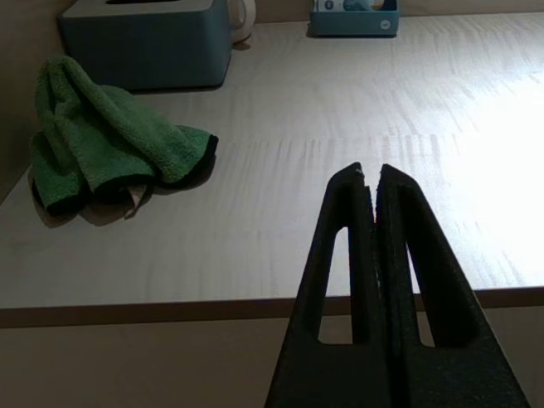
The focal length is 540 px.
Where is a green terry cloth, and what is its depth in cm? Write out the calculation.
Location: (109, 148)
Edge pixels: (75, 210), (136, 97)
Apparent size = sqrt((136 - 75)^2 + (210 - 97)^2) = 128 px
Physical size ≈ 10.6 cm
Depth = focal length * physical size / apparent size = 540 * 10.6 / 128 = 44.7 cm
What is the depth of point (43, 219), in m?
0.44
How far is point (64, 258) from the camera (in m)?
0.40
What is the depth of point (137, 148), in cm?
45.2
